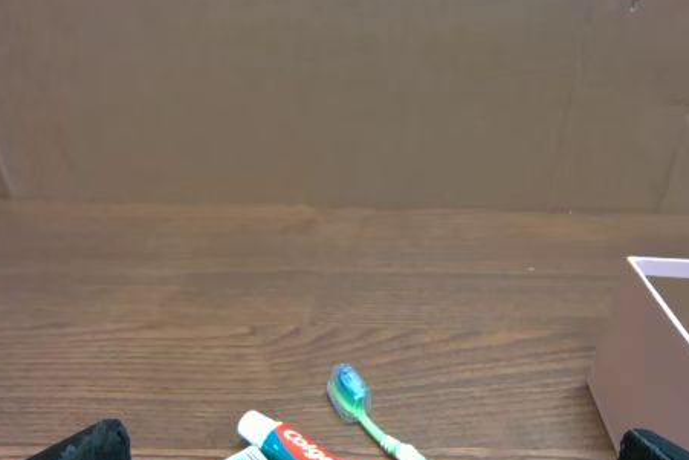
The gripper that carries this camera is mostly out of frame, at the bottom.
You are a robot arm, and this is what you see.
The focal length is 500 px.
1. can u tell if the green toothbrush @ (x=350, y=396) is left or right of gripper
I'd say left.
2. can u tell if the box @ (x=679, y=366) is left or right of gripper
I'd say right.
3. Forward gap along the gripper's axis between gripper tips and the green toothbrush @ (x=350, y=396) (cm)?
That'd be 18.0cm.
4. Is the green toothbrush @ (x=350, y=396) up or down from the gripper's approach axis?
It's down in the gripper's frame.
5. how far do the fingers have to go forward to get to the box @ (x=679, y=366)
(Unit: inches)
Approx. 5.1in.
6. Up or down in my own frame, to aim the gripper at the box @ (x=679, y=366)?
It's down.
